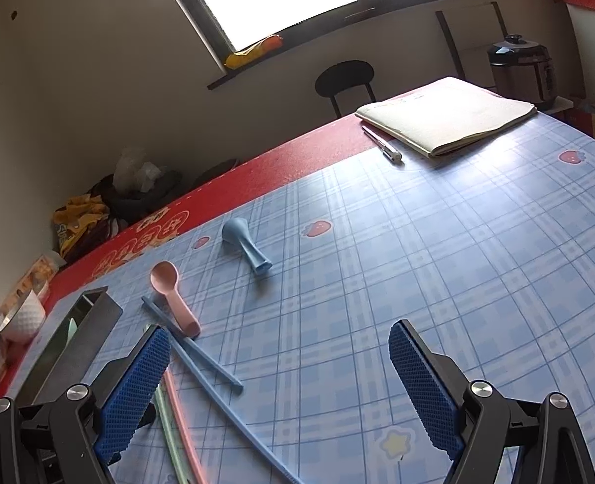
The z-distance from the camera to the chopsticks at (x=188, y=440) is 159 mm.
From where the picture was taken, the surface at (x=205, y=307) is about 276 mm away.
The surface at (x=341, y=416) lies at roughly 142 mm from the camera.
